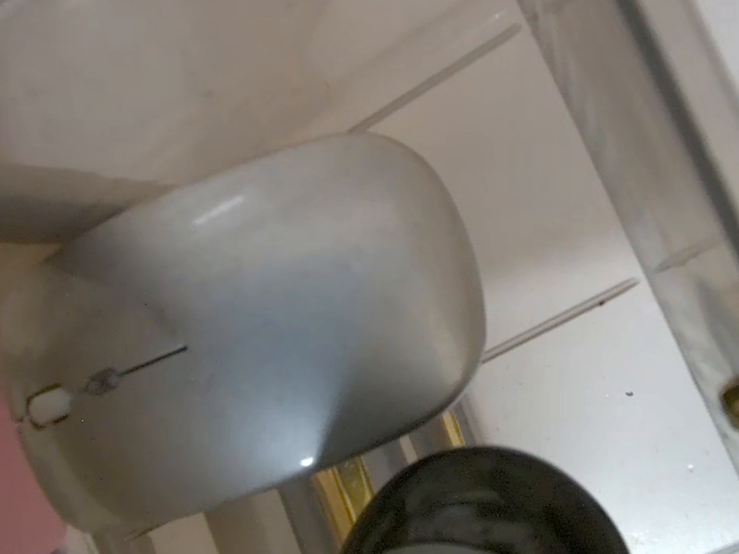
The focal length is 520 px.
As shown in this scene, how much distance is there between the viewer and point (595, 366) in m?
0.240

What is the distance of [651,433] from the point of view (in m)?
0.229

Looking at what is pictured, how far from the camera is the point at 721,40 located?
0.213 meters

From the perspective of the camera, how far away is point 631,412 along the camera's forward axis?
23.3 cm

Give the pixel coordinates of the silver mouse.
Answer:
[261, 330]

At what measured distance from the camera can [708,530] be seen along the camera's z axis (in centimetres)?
21.8

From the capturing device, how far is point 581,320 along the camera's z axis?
0.795ft

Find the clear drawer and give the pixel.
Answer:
(643, 184)

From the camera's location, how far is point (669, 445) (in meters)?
0.226

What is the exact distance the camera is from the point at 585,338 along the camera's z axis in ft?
0.793
